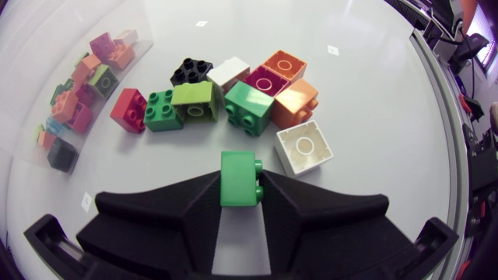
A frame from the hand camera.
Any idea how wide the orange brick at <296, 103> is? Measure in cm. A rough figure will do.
Roughly 3 cm.

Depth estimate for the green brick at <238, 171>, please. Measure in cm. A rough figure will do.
Roughly 10 cm.

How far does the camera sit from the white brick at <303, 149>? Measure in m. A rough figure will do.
Roughly 0.12 m.

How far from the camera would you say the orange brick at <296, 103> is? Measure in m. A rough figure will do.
Roughly 0.12 m.

